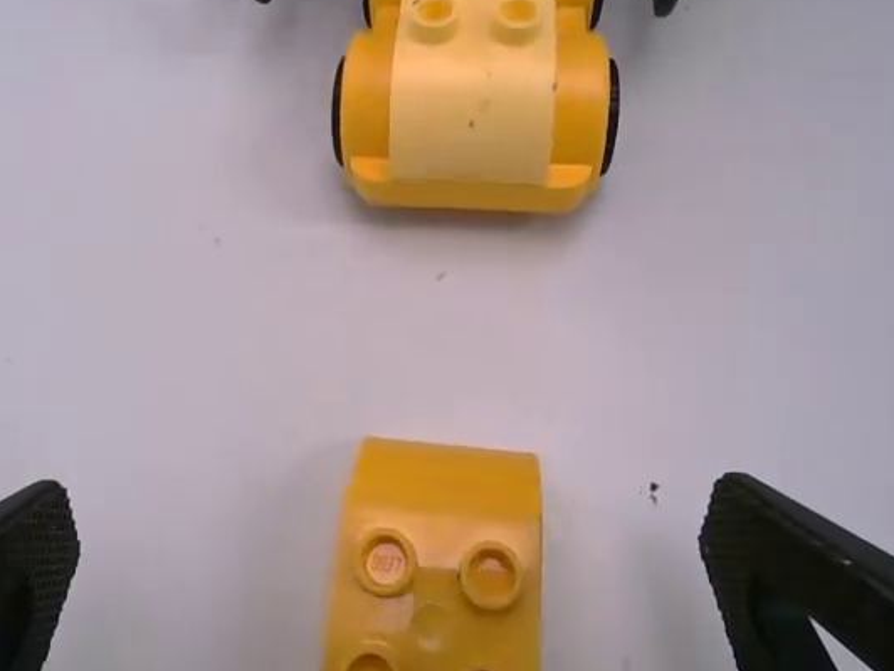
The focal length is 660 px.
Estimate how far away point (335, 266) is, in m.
0.151
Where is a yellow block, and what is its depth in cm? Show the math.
Pixel: (437, 552)
Endpoints: (338, 556), (540, 559)
Apparent span = √((540 - 338)² + (559 - 556)²) = 202 px
Actual span ≈ 3.0 cm
Depth = focal length · actual span / apparent span = 660 · 3.0 / 202 = 9.8 cm
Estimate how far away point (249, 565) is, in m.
0.122
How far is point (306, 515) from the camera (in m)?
0.126
